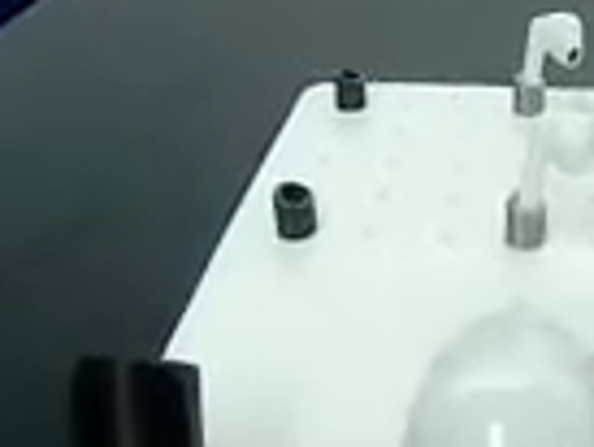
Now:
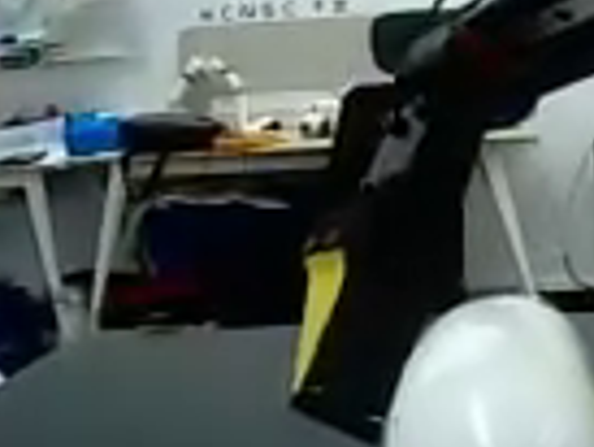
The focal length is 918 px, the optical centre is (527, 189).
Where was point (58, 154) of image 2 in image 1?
out of view
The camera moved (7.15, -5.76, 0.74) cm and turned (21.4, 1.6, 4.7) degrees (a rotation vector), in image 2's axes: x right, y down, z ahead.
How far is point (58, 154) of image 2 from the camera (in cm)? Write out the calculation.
Same point in image 1: out of view, so can't triangulate
Depth: about 256.7 cm
